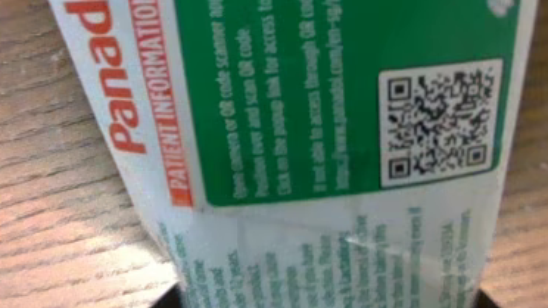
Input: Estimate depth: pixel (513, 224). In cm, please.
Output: 9.5 centimetres
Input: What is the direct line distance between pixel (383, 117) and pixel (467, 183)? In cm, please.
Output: 1.6 centimetres
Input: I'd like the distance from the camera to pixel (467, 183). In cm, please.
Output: 6.3 centimetres
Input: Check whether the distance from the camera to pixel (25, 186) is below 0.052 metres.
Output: no
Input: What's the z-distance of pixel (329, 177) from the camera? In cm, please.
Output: 6.3 centimetres
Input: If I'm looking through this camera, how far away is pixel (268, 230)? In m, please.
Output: 0.066 metres
